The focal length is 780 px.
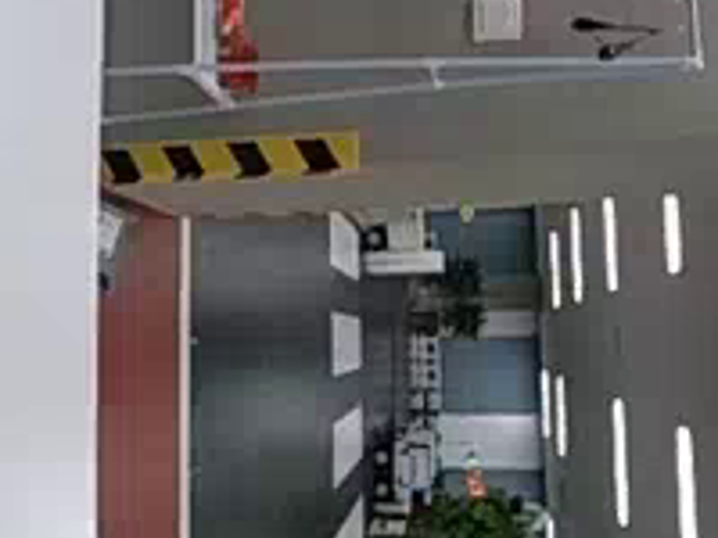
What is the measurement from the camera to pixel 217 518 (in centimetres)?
352.9

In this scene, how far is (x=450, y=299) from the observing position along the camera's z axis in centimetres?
1384.2

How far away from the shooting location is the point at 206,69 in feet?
5.714

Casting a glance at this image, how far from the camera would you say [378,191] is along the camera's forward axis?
2.439 meters

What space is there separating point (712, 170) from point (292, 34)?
124.9cm

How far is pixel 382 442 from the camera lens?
10002 millimetres

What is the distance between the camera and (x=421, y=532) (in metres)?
8.801

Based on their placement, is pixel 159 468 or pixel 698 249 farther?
pixel 698 249

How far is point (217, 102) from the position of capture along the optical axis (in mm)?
2078

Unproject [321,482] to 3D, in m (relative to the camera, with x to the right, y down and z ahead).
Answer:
(-0.308, 1.644, 6.010)

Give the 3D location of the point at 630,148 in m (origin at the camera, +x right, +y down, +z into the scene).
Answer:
(0.672, -0.303, 2.033)

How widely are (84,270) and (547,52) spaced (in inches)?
69.20

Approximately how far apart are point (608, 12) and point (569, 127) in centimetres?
30.8

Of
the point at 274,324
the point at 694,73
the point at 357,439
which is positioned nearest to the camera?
the point at 694,73

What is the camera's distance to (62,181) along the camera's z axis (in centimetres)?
45.5

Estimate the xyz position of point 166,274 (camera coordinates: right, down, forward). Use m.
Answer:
(-0.744, 0.021, 2.938)

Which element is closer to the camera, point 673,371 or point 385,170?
point 385,170

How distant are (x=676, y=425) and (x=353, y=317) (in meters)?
3.138

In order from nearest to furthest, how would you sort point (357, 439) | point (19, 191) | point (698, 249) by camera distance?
point (19, 191), point (698, 249), point (357, 439)

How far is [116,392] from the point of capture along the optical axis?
98.30 inches

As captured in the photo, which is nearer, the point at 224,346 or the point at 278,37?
the point at 278,37

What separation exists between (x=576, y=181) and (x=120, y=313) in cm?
150.1

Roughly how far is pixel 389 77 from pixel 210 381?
1895mm
